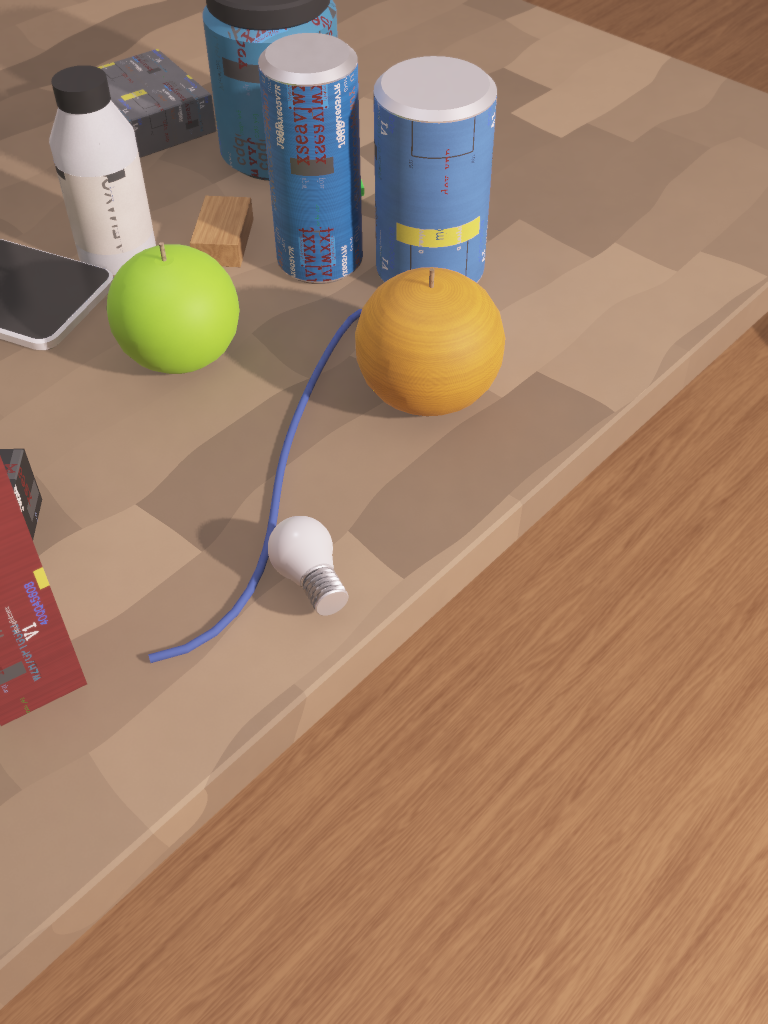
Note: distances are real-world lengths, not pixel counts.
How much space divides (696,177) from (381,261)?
0.242 m

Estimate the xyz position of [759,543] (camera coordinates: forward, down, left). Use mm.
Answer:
(1439, 41, -484)

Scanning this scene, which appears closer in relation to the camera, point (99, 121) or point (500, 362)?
point (500, 362)

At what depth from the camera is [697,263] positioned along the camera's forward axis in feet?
2.258

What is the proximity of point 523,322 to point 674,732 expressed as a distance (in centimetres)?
74.6

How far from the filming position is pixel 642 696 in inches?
50.75

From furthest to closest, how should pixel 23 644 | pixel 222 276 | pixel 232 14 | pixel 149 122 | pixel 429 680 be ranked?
pixel 429 680, pixel 149 122, pixel 232 14, pixel 222 276, pixel 23 644

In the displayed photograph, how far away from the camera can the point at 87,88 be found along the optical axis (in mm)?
608

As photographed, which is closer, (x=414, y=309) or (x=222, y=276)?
(x=414, y=309)

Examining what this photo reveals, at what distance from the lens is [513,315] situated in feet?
2.154

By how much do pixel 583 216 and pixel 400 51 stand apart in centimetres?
25.3

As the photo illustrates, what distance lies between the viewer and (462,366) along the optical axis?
1.815 ft

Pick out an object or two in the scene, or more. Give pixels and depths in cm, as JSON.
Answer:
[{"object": "bottle", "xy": [98, 170], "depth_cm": 63.2}, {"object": "can", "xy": [313, 155], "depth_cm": 60.8}]

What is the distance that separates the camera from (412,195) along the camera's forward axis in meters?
0.611

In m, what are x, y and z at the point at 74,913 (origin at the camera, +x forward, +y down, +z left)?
(0.432, 0.155, 0.120)

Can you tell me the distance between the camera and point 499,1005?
1.065 m

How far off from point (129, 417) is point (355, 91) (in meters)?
0.213

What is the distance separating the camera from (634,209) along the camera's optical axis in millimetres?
727
